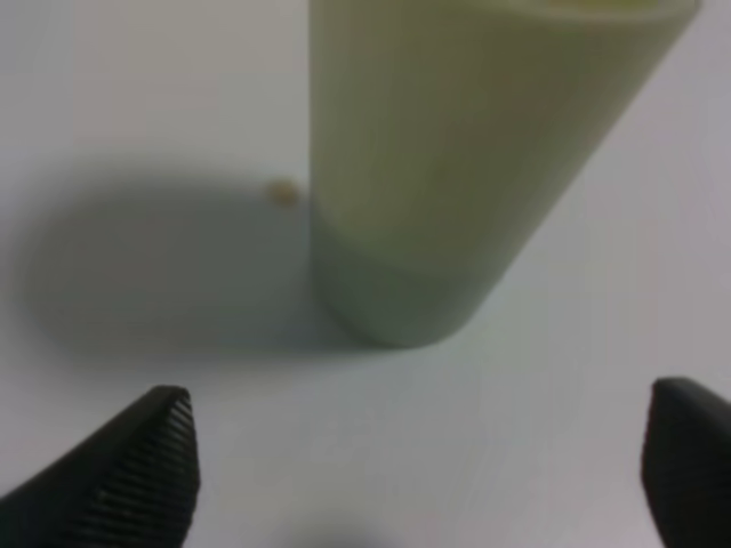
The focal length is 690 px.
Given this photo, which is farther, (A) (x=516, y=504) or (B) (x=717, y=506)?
(A) (x=516, y=504)

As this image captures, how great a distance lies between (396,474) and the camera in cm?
17.5

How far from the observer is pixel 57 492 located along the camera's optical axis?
0.277ft

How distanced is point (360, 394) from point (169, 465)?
8.5 centimetres

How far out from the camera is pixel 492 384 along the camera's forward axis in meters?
0.197

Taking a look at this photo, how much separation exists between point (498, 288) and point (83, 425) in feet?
0.411

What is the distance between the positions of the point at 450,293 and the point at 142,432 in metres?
0.095

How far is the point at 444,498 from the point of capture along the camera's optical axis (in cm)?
17.3

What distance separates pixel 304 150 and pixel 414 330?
0.088 m

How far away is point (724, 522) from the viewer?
0.093 metres

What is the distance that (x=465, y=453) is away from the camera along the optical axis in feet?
0.595

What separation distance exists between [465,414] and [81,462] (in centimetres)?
11.8

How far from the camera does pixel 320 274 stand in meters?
0.198

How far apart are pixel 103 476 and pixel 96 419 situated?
86 mm

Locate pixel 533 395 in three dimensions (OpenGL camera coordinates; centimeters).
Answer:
(4.8, -3.5, -19.7)

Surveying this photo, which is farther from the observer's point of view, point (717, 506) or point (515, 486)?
point (515, 486)

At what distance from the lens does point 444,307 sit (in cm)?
18.3

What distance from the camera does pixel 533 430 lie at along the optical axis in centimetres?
18.9

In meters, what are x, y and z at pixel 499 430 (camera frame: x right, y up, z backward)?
(0.036, -0.043, -0.187)

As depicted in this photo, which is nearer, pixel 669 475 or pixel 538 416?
pixel 669 475

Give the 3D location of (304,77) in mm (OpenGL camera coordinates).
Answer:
(-23, 75, -272)
